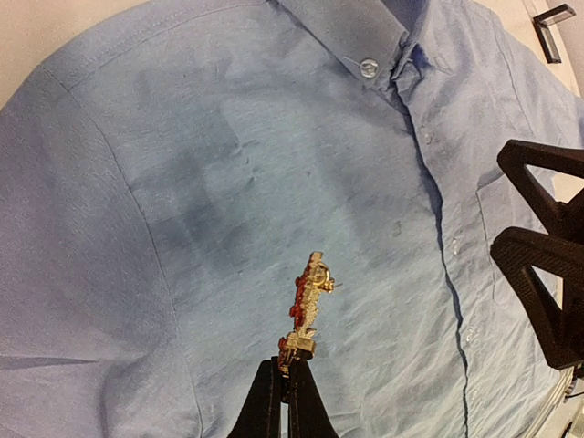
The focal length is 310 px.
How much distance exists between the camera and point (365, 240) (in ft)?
0.60

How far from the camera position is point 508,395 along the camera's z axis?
0.27 metres

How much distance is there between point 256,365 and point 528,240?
14.5 centimetres

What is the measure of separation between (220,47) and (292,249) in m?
0.12

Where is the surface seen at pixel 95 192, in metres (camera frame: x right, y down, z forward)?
(-0.087, -0.010, 0.127)

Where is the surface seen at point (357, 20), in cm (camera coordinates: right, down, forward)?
(4.6, -11.9, 16.3)

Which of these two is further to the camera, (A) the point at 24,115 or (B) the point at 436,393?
(B) the point at 436,393

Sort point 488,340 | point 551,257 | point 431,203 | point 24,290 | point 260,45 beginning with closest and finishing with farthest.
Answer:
1. point 551,257
2. point 24,290
3. point 260,45
4. point 431,203
5. point 488,340

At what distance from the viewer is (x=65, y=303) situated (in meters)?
0.12

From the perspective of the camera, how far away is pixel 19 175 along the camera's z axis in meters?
0.11

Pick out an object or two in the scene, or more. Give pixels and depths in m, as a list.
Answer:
- brooch (309,306): 0.098 m

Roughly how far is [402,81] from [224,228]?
0.515ft

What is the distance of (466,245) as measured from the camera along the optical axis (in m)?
0.22

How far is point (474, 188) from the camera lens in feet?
0.74

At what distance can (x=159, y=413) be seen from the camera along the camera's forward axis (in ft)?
0.45

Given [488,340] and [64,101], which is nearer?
[64,101]

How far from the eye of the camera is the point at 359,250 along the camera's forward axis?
0.18m

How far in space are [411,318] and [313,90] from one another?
0.17m
